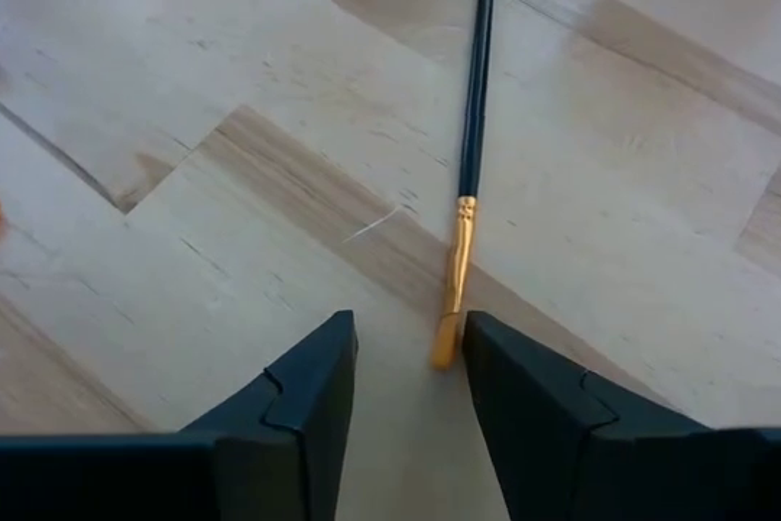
From the spot where the gripper fingertips meet, where is the gold ferrule? I want three numbers in inches, along the camera axes x right, y up, z backward.
Answer: (0.4, 0.7, -0.3)
What is the position of the thin dark-handled paintbrush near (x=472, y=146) relative to the gripper's fingertip point, as x, y, z in inches with camera axes x right, y up, z backward?
Answer: (0.6, 1.9, -0.7)
